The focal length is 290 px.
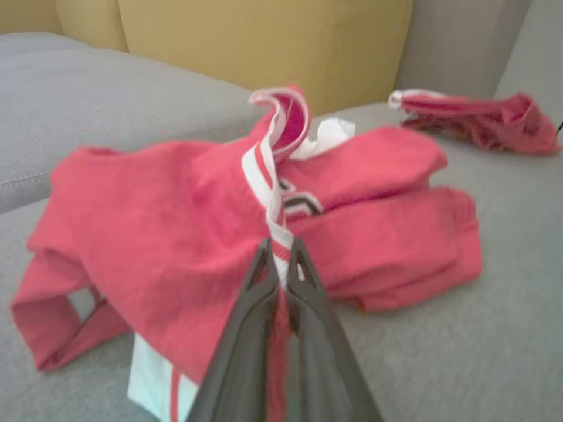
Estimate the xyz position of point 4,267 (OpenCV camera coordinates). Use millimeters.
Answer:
(-171, 35, 169)

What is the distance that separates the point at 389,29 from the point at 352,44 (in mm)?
122

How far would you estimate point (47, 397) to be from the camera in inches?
4.26

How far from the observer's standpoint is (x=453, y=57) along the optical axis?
684 mm

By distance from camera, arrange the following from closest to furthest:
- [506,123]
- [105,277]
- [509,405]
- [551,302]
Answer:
[105,277], [509,405], [551,302], [506,123]

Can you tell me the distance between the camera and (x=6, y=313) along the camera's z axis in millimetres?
140

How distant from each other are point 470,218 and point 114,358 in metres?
0.208

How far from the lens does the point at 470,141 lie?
0.353m

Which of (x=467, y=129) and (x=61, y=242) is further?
(x=467, y=129)

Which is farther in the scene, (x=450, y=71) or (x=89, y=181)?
(x=450, y=71)

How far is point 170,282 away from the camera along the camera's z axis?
0.302 ft

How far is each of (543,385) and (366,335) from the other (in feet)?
0.275

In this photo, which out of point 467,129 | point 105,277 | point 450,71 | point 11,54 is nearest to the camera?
point 105,277

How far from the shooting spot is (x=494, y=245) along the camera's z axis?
0.196 meters

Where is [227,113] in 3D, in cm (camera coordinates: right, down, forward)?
(-10.2, -18.5, 55.2)

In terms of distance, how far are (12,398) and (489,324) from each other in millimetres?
224

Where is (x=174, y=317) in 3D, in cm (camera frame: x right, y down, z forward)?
(-3.5, 3.5, 9.3)

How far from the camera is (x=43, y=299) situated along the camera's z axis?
108 millimetres

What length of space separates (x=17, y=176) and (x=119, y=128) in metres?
0.150

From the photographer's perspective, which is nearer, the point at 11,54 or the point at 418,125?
the point at 418,125

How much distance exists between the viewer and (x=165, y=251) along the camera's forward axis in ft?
0.316

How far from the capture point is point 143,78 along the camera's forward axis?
659 millimetres

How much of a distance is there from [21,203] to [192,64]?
2.405 ft
